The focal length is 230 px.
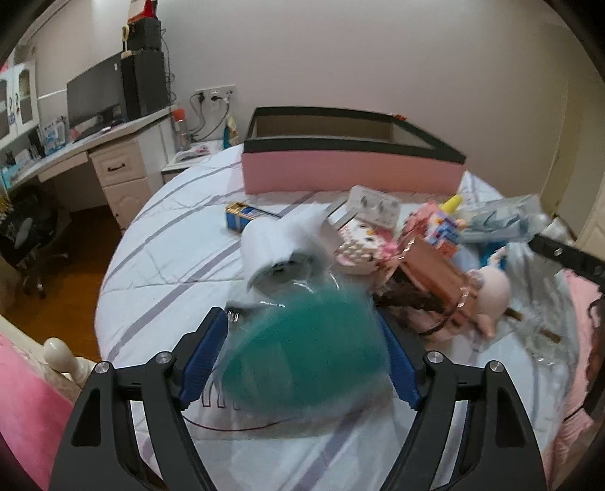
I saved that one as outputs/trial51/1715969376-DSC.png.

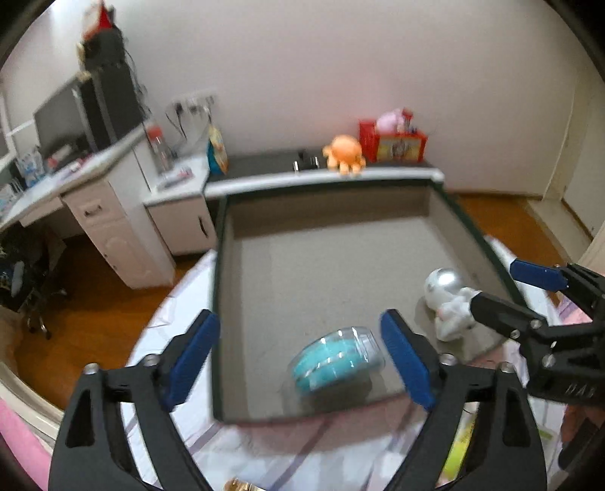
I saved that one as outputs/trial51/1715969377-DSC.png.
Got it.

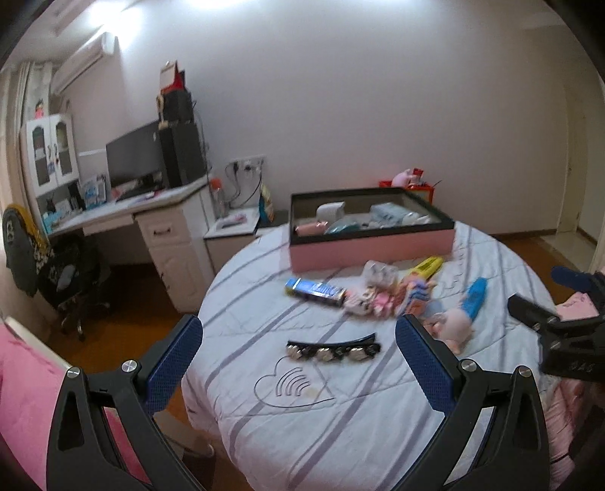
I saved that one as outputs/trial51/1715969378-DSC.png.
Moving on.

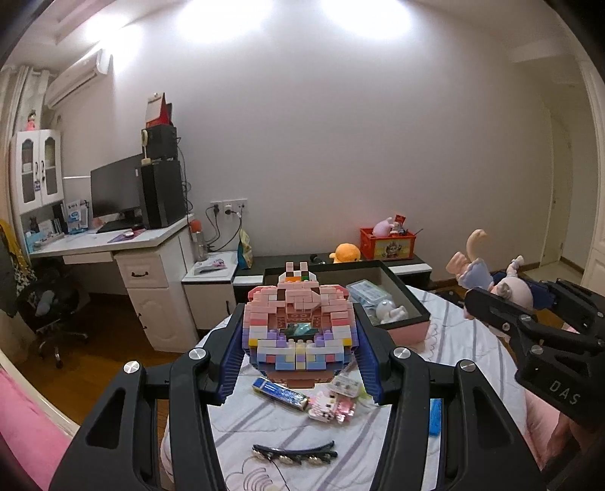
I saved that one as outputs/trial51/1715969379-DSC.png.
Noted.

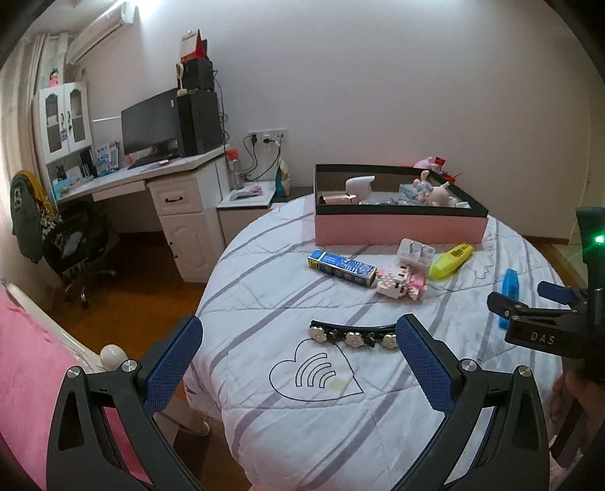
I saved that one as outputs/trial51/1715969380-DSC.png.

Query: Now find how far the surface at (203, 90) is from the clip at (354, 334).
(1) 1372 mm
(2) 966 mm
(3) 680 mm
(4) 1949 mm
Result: (1) 1372 mm
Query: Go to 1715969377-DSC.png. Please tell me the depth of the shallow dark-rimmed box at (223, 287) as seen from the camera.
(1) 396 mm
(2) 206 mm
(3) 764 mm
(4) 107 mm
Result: (2) 206 mm
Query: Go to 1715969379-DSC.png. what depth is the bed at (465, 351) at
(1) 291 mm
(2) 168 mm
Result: (1) 291 mm
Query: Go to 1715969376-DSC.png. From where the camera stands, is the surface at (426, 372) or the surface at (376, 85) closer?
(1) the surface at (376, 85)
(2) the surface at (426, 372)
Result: (2) the surface at (426, 372)
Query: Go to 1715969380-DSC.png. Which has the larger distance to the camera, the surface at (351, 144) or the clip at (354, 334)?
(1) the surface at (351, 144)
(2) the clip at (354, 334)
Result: (1) the surface at (351, 144)
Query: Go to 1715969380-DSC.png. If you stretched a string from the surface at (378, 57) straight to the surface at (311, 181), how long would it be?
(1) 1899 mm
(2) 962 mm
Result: (2) 962 mm
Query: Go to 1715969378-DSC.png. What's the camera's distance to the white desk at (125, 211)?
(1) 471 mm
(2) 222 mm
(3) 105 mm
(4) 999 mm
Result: (4) 999 mm
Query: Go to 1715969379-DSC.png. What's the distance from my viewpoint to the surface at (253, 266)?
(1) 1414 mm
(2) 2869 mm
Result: (1) 1414 mm
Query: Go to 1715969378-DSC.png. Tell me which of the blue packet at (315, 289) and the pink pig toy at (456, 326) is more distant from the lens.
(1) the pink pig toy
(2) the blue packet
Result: (2) the blue packet
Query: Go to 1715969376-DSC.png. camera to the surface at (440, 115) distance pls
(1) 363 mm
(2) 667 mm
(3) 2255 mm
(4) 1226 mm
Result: (4) 1226 mm
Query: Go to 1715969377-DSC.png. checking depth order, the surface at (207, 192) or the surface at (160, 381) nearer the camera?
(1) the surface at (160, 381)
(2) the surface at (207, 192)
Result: (1) the surface at (160, 381)
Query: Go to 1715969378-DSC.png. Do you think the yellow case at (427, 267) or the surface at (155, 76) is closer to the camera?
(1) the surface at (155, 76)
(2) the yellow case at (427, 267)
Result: (2) the yellow case at (427, 267)
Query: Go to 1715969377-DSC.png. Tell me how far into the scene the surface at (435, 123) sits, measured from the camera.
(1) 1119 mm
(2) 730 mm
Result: (1) 1119 mm
